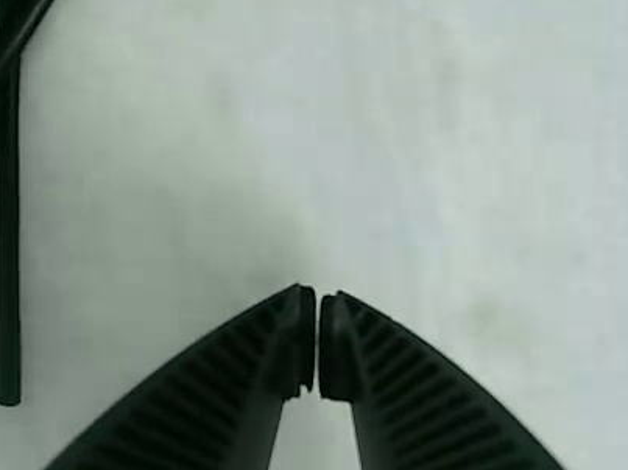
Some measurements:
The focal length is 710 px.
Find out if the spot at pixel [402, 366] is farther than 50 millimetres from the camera Yes.
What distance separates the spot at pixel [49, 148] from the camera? Roughly 135 millimetres.
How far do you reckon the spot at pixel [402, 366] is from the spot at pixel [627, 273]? Roughly 61 millimetres.
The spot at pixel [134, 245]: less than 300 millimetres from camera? Yes.
